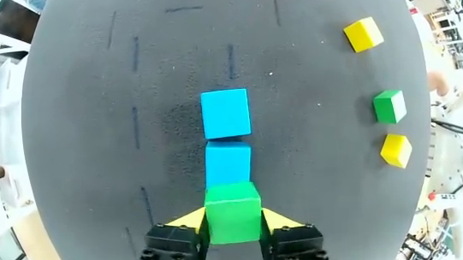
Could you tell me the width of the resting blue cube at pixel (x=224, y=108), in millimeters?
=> 29 mm
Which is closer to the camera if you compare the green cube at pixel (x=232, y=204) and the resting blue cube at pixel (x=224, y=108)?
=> the green cube
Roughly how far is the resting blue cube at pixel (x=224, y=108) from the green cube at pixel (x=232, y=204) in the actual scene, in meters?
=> 0.059 m
